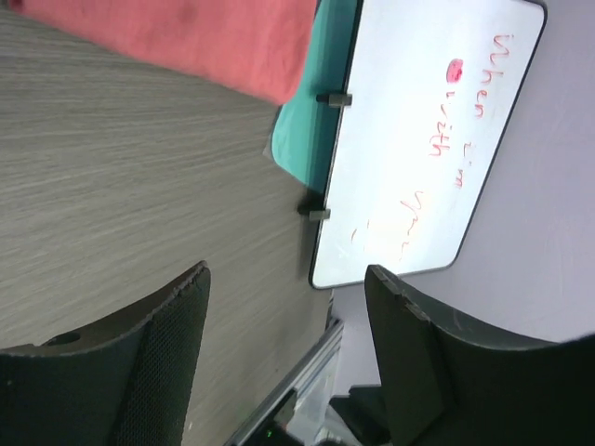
Q: In this image, is the cloth @ (246,45) less than 50 cm from the tips of the fingers? Return a boolean.
A: True
